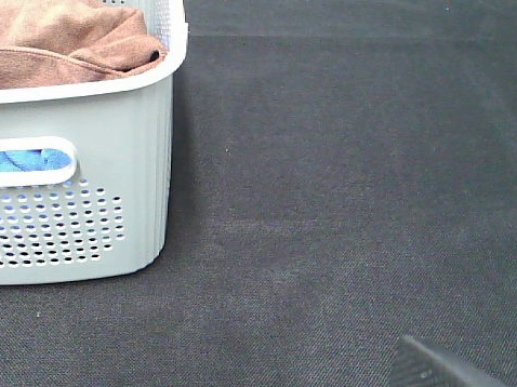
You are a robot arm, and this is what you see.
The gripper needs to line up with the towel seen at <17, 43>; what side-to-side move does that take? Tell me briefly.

Taken left-right from the claw, the towel seen at <17, 43> is located 13.9 cm left.

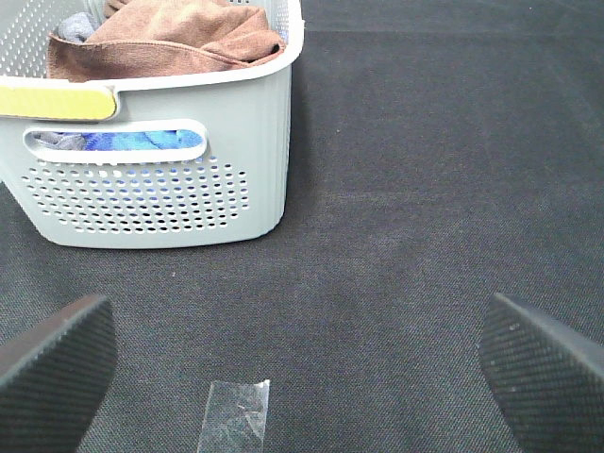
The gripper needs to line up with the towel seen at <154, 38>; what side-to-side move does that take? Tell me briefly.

Taken left-right from the claw, the towel seen at <154, 38> is located 14.2 cm left.

